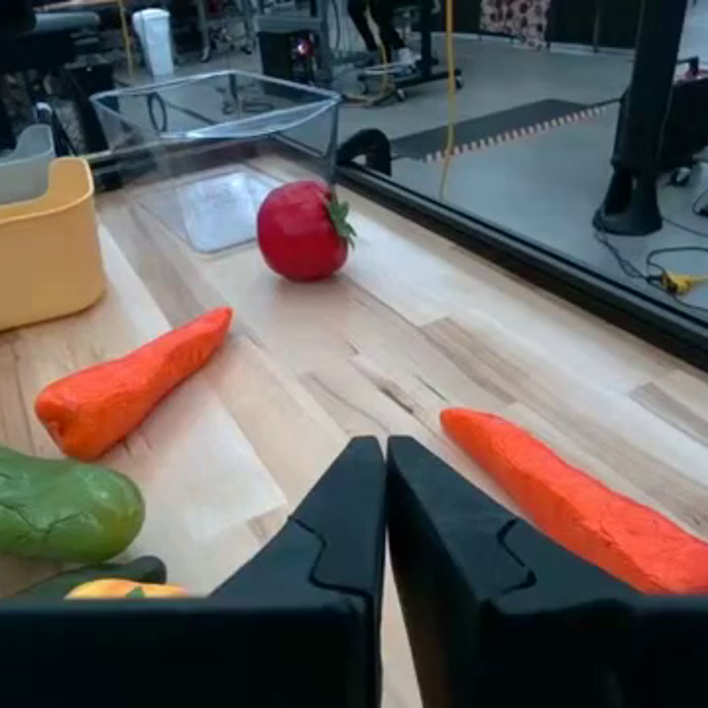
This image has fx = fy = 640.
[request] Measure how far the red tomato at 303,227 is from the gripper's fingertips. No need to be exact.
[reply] 0.34 meters
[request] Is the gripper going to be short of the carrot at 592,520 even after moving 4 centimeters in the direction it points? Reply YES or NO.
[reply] YES
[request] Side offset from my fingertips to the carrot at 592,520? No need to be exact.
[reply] 0.08 meters to the right
